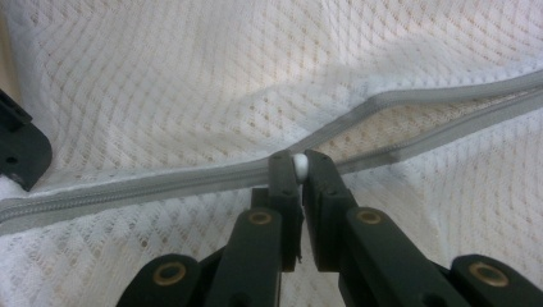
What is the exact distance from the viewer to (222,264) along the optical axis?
2.10 inches

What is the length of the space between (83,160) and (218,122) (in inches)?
2.57

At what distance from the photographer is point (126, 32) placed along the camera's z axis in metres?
0.140

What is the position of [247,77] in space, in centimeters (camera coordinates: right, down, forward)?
(-1.1, -3.7, 13.4)

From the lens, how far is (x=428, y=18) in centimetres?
13.5

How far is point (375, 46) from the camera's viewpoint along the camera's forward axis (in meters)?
0.136

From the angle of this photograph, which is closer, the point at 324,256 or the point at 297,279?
the point at 324,256

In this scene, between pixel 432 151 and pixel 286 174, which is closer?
pixel 286 174

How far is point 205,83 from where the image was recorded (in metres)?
0.135

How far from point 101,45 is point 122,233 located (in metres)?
0.094

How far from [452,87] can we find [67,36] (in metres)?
0.190

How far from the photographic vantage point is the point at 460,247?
116mm

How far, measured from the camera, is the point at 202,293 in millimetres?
55

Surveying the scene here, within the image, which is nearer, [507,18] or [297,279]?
[297,279]

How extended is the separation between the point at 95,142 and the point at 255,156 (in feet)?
0.250

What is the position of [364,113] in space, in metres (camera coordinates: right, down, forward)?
(0.043, -0.018, 0.127)

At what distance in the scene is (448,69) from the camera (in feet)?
0.429
